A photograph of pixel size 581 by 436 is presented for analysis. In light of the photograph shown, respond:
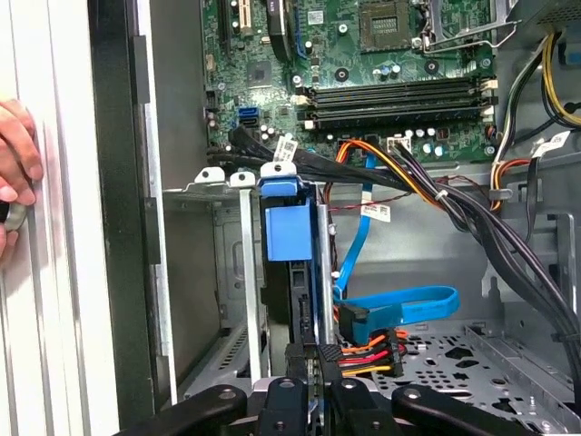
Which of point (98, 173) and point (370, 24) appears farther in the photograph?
point (370, 24)

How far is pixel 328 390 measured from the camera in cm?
12.0

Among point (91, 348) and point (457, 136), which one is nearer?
point (457, 136)

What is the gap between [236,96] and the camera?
31.6 cm

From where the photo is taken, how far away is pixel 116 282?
0.550ft

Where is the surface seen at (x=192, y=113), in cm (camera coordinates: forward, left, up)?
(27.4, 7.3, 8.2)

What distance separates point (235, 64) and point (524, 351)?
0.33 m

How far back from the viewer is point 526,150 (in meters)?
0.30

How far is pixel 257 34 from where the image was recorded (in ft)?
1.03

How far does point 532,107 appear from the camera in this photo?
11.95 inches

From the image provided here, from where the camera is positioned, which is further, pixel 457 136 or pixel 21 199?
pixel 21 199

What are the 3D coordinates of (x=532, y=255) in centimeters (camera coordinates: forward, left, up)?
(21.7, -14.9, -2.0)

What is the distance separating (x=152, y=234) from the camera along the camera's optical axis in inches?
6.74

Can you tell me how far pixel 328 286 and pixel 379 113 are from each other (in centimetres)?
17.4

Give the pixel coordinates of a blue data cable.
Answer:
(399, 310)

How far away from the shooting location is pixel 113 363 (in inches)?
6.69

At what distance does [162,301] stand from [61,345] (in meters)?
0.27

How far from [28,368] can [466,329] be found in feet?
1.41
